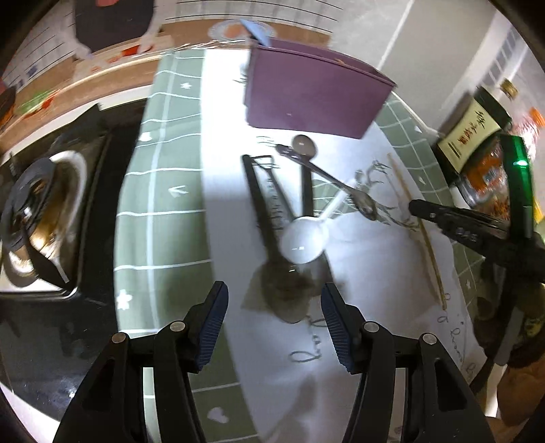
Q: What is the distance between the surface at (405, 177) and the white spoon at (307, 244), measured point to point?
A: 22 cm
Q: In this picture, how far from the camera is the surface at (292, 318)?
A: 15 cm
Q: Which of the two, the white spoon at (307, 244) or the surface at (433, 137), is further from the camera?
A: the surface at (433, 137)
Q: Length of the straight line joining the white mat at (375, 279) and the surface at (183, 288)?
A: 16 cm
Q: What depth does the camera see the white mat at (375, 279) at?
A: 18 cm
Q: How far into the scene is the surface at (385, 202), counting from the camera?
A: 23 cm
